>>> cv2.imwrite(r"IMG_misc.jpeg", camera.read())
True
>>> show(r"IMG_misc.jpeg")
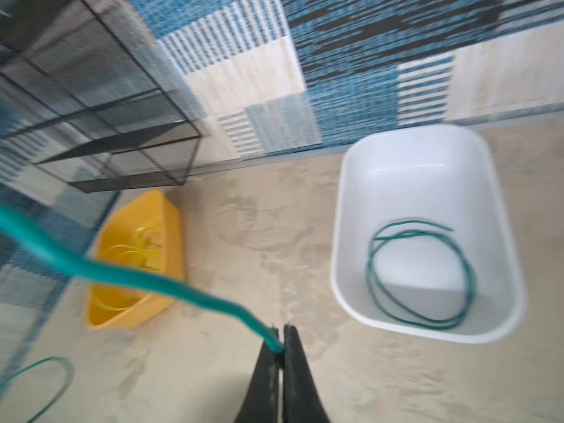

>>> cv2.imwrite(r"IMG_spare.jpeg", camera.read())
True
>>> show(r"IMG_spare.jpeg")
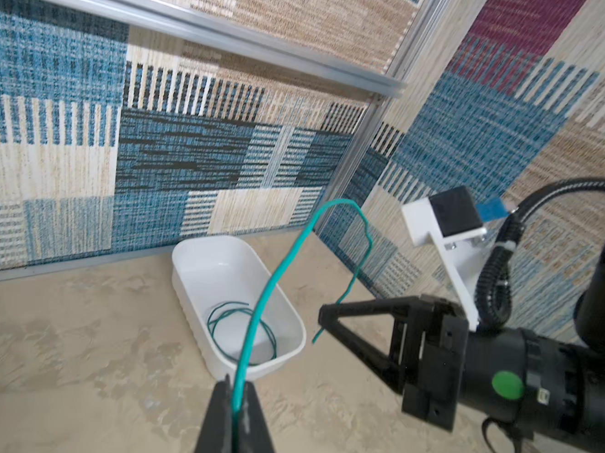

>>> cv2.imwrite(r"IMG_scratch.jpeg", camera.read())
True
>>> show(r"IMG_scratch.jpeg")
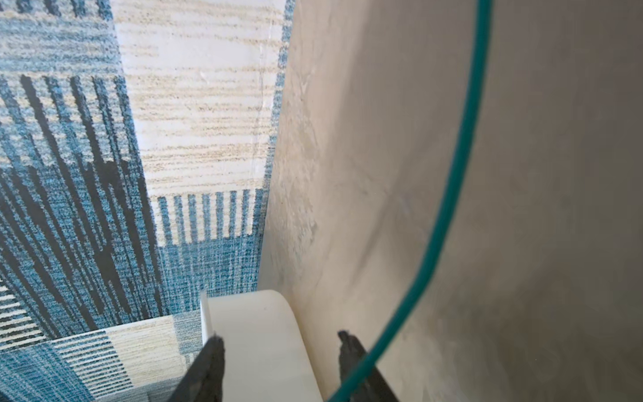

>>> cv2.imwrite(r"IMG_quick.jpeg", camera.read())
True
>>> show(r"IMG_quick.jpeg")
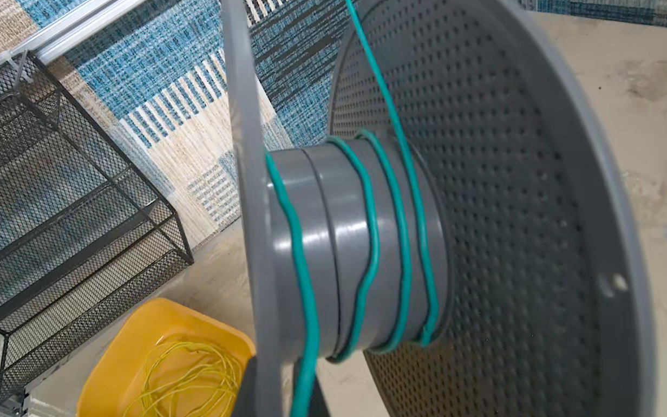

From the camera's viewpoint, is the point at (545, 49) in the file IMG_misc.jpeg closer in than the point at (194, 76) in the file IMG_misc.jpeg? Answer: Yes
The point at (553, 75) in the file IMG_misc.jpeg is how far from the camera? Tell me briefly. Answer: Maybe 32.1 cm.
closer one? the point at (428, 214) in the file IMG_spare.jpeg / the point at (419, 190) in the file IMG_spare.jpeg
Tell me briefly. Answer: The point at (428, 214) in the file IMG_spare.jpeg, by the look of it.
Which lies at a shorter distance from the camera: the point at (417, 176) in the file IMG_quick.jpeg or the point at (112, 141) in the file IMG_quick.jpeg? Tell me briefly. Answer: It's the point at (417, 176) in the file IMG_quick.jpeg.
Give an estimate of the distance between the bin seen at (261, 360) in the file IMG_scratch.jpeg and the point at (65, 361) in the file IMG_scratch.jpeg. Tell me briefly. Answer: Roughly 38.5 cm.
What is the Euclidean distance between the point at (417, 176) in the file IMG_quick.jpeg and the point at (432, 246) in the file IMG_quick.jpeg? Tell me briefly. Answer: approx 2.1 cm
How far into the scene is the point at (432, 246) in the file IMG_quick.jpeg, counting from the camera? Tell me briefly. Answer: 11.6 cm, roughly.
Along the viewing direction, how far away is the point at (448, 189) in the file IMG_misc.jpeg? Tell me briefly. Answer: I'd say 32.9 cm.
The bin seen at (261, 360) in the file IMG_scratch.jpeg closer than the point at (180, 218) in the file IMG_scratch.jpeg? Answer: Yes
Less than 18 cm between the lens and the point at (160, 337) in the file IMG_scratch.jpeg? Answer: No
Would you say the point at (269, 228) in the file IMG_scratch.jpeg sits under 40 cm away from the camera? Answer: Yes
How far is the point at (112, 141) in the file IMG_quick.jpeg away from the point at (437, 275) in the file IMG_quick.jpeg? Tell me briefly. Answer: Close to 49.5 cm.
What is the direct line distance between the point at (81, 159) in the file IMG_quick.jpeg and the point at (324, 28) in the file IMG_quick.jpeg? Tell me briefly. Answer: Somewhere around 43.4 cm.
